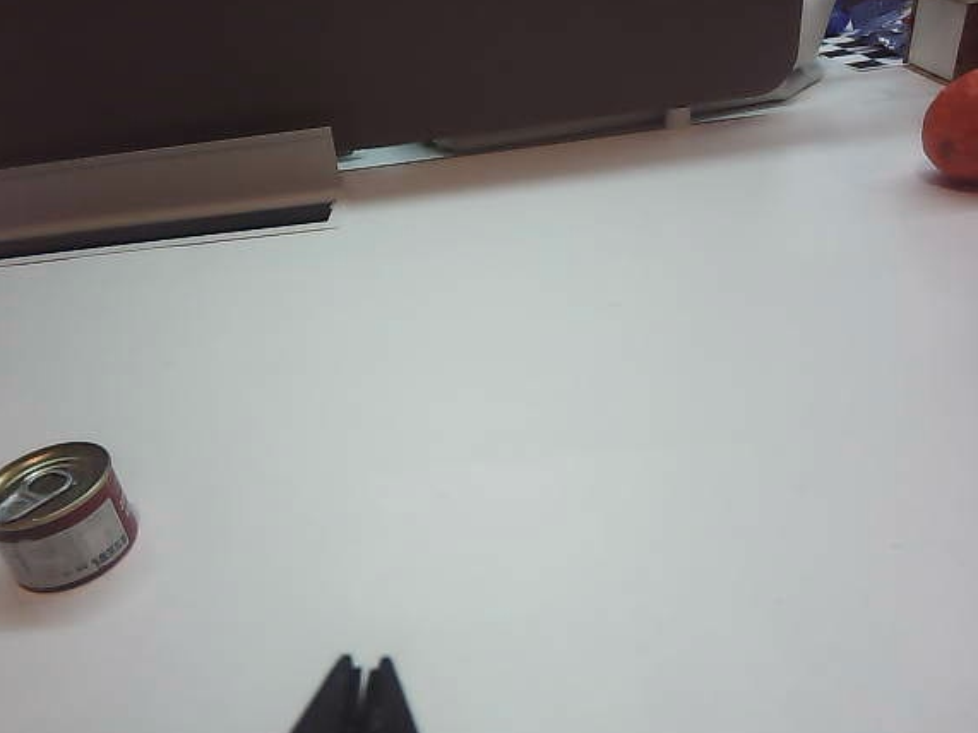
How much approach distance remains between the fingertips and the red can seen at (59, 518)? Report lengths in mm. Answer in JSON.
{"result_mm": 167}
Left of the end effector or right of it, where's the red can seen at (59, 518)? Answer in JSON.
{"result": "left"}
